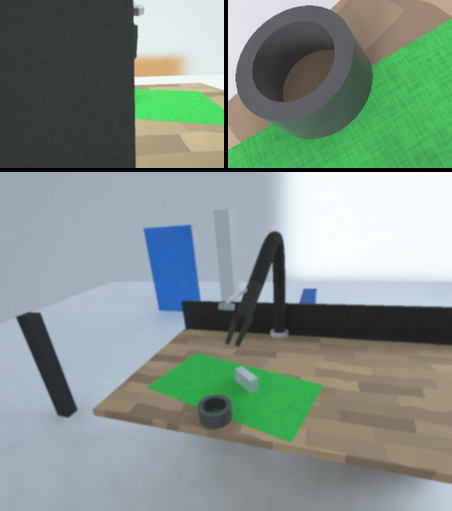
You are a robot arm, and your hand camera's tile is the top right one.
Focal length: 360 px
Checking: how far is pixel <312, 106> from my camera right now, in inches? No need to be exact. 11 inches
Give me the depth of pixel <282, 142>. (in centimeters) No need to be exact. 34 centimeters
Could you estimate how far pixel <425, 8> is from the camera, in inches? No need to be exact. 14 inches
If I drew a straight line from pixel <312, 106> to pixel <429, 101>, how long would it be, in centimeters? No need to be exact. 10 centimeters
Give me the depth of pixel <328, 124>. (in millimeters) 310 millimeters
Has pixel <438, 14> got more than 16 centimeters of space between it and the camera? Yes
